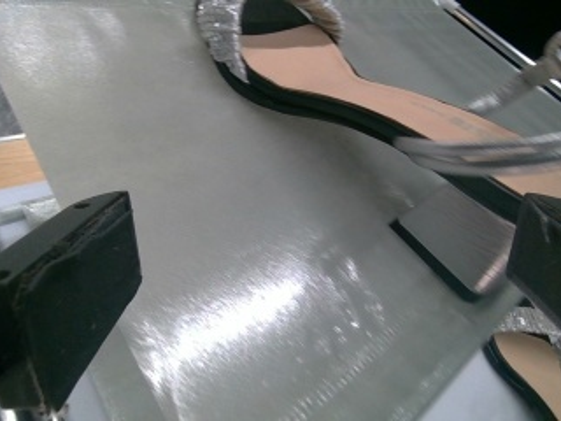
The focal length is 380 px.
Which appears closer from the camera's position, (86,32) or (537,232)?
(537,232)

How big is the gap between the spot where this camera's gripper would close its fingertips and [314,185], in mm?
72

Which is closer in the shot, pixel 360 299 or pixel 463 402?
pixel 360 299

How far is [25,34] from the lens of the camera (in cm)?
18.0

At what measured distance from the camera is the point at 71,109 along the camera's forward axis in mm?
164

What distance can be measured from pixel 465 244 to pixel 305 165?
8.1 centimetres

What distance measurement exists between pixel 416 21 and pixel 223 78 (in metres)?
0.262

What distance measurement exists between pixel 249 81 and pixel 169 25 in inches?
2.72

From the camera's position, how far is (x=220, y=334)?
12.5 centimetres

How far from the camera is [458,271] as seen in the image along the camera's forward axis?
6.17 inches

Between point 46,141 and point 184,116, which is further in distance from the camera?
point 184,116

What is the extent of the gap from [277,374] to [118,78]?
0.495 ft

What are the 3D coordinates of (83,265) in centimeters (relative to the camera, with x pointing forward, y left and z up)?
(6.8, 3.4, -1.0)

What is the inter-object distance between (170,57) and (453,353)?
0.194m

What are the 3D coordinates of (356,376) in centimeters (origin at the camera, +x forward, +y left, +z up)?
(12.7, -2.6, -5.6)

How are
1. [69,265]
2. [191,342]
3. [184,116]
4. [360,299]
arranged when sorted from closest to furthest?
[69,265] < [191,342] < [360,299] < [184,116]

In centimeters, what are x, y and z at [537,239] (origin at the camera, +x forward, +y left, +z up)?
(7.4, -5.2, -0.6)

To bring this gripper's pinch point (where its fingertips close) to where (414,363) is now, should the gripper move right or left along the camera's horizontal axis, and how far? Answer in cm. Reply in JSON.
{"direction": "right", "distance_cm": 3.8}

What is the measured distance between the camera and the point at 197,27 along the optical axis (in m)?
0.227

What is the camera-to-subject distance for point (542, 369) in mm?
362

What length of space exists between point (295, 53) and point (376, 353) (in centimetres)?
16.3

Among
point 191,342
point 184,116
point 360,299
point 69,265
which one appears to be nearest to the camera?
point 69,265

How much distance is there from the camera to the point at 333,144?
200mm

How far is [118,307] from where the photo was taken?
0.080 metres

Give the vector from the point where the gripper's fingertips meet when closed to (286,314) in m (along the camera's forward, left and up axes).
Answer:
(0.028, 0.008, -0.042)

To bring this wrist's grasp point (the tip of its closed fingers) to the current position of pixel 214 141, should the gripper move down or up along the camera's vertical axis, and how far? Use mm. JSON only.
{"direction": "up", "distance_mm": 28}

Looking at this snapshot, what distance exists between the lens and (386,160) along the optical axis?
0.205 metres
